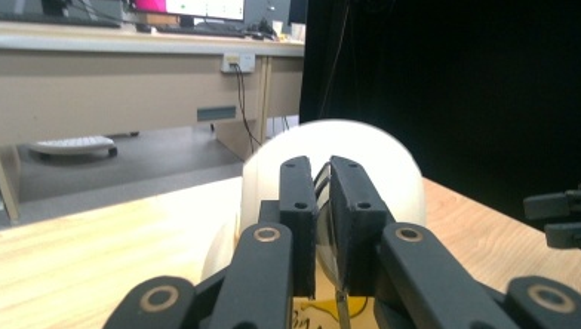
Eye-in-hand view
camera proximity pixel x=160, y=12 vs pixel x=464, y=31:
pixel x=464, y=31
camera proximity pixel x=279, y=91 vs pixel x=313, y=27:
pixel x=313, y=27
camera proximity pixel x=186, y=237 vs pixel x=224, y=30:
pixel x=186, y=237
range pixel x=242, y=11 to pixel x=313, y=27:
2ft
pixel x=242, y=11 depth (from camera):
6ft
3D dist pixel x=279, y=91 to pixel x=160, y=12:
2ft
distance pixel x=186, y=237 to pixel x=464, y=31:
4ft
